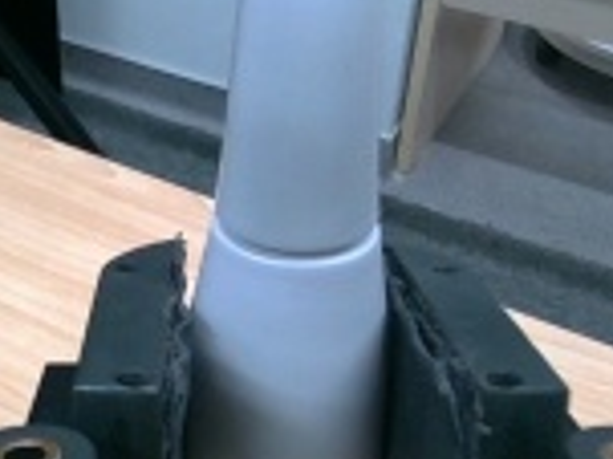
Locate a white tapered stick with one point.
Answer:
(310, 34)

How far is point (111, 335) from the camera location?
0.081 metres

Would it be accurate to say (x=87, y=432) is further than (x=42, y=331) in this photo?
No

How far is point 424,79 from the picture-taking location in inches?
58.53

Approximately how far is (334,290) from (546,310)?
4.353 feet

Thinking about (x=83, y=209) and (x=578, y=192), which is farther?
(x=578, y=192)

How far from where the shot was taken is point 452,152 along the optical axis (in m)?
1.645

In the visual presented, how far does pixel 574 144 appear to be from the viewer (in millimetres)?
1696

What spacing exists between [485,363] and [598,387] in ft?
1.252

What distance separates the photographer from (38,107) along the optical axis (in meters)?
1.428

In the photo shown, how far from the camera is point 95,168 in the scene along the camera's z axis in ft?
1.776

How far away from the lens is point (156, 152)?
1.604 meters

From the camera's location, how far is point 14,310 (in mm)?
440

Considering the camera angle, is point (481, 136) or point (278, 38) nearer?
point (278, 38)

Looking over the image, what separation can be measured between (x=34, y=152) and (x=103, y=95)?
1.231 metres

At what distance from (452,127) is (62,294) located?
1.339 meters

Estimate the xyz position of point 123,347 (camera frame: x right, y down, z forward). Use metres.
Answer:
(-0.017, 0.011, 0.079)

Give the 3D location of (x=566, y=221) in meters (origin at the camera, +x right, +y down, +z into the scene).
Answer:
(0.421, -0.012, 1.512)
